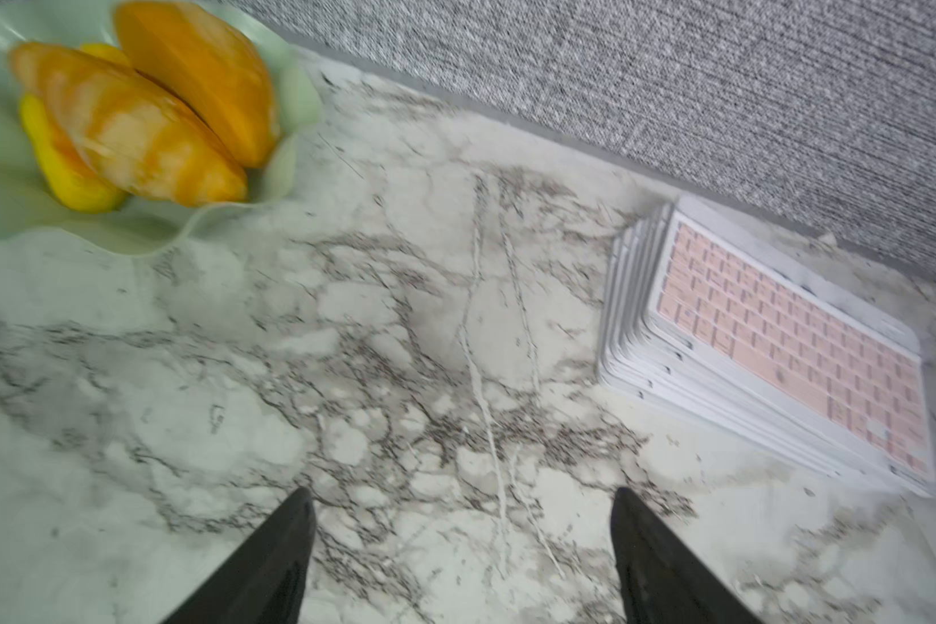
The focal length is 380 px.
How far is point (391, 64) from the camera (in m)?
0.43
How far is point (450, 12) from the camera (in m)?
0.38
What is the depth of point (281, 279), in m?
0.28
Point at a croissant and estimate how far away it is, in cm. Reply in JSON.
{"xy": [138, 136], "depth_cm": 22.1}
